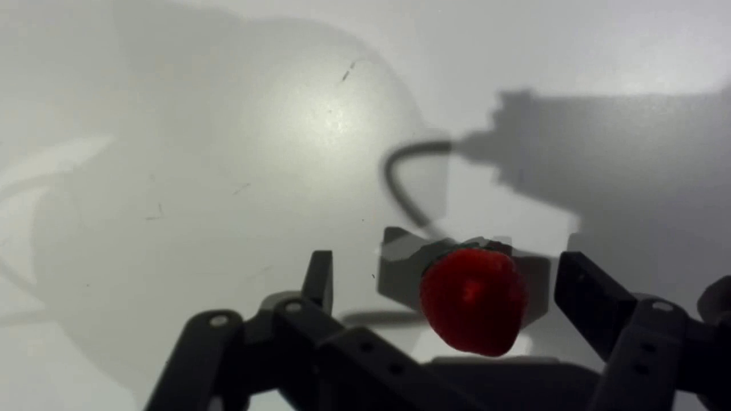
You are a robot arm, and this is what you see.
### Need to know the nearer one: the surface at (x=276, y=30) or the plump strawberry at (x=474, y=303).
The plump strawberry at (x=474, y=303).

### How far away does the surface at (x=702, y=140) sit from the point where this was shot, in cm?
Roughly 18.3 centimeters.

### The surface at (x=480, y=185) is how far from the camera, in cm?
Roughly 20.3 centimeters.

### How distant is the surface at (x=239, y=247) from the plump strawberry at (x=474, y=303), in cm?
Roughly 13.2 centimeters.

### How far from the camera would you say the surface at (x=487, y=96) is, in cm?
Roughly 19.5 centimeters.

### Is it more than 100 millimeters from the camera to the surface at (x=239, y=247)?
Yep.

